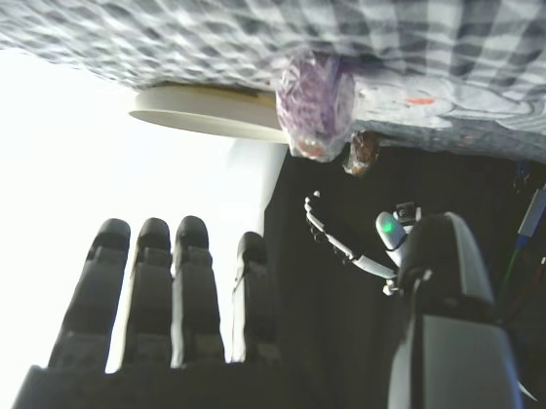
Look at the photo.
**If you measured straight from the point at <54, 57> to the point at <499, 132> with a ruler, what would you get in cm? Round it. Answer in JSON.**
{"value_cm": 35}

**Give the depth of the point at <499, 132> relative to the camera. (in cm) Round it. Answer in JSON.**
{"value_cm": 28}

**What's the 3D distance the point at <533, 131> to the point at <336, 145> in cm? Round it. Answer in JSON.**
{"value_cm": 18}

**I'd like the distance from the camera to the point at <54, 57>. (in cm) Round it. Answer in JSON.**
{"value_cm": 24}

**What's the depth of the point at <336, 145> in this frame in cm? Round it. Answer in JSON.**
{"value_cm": 20}

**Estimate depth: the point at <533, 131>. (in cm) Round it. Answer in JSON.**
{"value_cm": 25}

